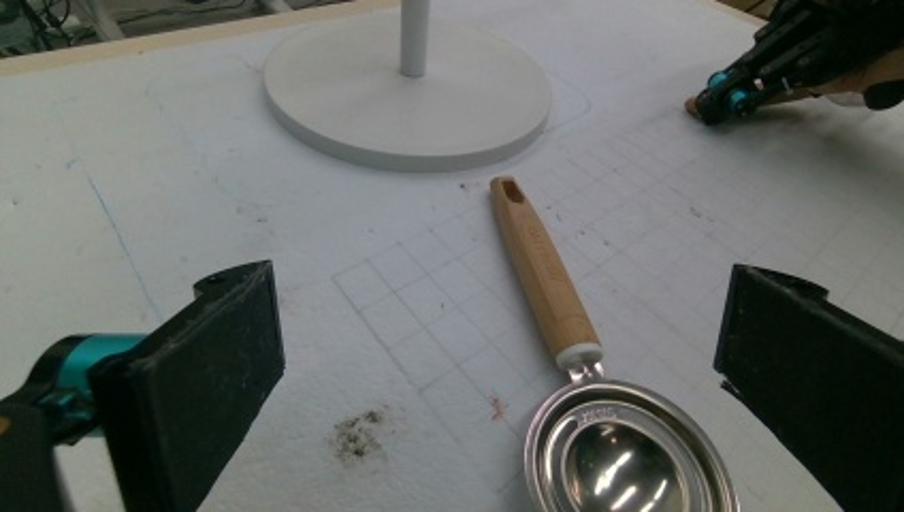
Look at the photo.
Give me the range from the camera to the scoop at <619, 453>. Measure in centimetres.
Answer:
The depth is 17.1 cm.
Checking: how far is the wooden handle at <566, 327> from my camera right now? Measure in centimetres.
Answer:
It's about 19.5 cm away.
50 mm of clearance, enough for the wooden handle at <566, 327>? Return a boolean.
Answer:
True
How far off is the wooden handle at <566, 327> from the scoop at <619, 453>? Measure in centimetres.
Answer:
Around 5.1 cm.
